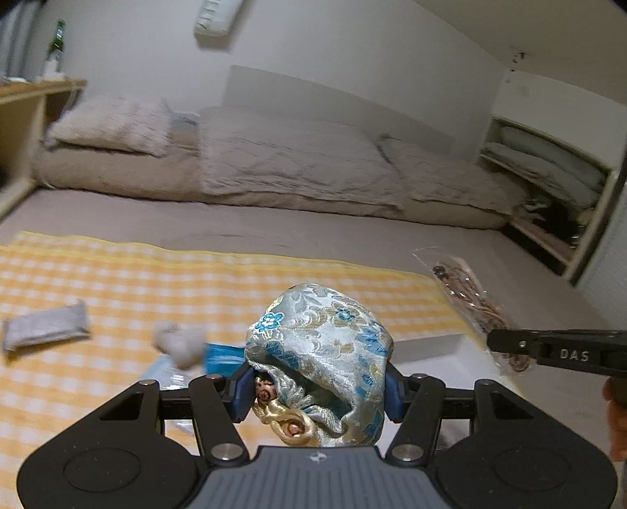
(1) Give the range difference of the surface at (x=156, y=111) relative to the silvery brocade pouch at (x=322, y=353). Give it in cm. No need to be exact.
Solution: Around 66 cm
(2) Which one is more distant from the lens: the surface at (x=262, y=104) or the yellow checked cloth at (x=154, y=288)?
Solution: The surface at (x=262, y=104)
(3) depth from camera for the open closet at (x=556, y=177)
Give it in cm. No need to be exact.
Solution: Around 108 cm
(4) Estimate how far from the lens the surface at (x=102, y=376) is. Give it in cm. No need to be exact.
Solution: Around 28 cm
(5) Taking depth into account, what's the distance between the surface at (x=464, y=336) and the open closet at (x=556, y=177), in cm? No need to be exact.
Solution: Around 119 cm
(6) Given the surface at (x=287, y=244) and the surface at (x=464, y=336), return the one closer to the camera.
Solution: The surface at (x=464, y=336)
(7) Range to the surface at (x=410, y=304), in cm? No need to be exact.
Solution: Around 63 cm
